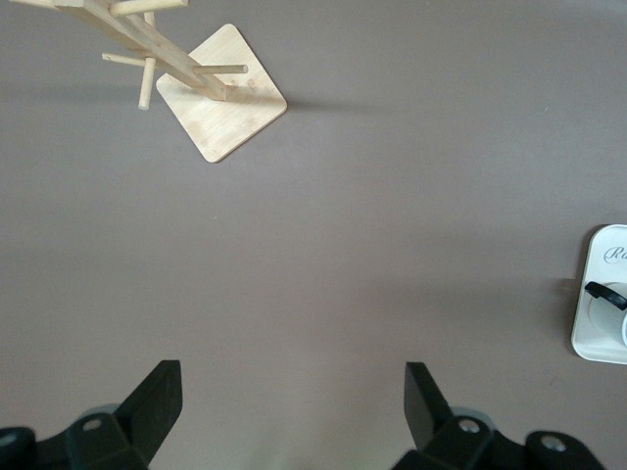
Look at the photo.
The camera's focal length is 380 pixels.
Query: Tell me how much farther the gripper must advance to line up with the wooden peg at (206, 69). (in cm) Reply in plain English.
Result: Estimated 32.0 cm.
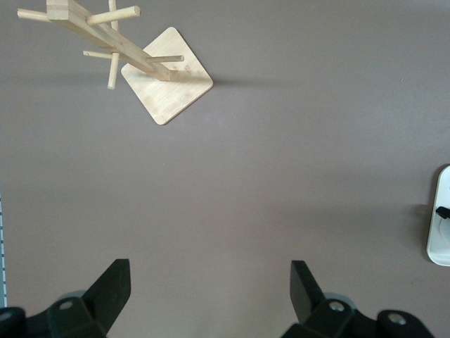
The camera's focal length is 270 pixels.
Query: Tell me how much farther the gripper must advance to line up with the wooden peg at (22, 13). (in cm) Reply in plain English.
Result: Estimated 16.6 cm.
